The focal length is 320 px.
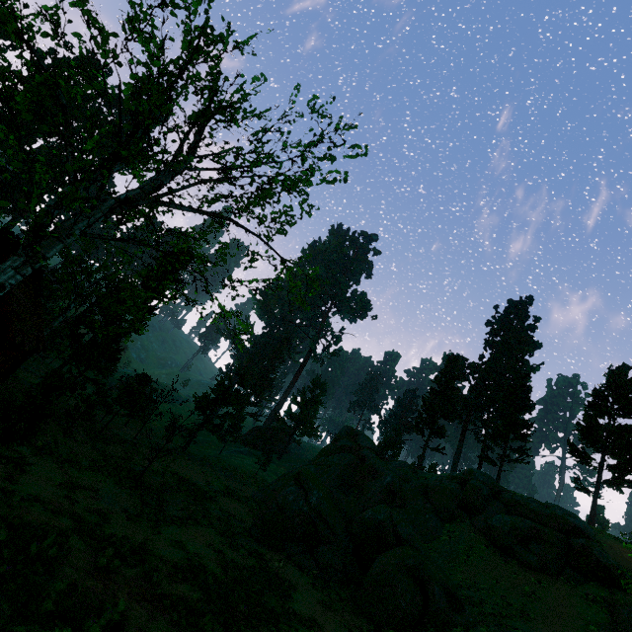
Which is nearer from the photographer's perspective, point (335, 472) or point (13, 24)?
point (13, 24)

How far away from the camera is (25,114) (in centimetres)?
788

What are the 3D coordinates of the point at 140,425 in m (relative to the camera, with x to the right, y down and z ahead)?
(-26.23, 16.33, 47.28)

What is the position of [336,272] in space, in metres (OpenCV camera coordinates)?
(4.71, -10.22, 73.50)

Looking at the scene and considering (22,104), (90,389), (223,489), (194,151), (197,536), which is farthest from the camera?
(90,389)

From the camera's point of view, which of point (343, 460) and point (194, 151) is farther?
point (343, 460)

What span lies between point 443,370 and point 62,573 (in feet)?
142

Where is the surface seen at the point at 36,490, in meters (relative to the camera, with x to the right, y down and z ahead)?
(-11.21, 6.98, 12.65)

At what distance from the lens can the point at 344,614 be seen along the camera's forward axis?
50.0ft

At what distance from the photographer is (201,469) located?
3150 cm

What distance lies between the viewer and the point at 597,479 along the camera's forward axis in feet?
91.4

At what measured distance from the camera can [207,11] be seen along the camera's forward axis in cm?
801

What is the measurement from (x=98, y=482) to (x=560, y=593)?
2781cm

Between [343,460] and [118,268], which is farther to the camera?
[343,460]

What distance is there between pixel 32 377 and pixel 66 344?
2306 centimetres

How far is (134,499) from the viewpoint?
1745 cm

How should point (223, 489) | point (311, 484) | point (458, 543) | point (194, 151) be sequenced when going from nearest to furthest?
point (194, 151) → point (311, 484) → point (458, 543) → point (223, 489)

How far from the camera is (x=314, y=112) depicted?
1205 centimetres

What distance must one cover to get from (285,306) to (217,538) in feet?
201

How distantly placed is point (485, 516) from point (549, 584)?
18.7 feet

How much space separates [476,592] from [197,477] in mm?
22792

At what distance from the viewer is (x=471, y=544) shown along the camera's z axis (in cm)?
2388

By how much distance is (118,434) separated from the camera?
109 feet
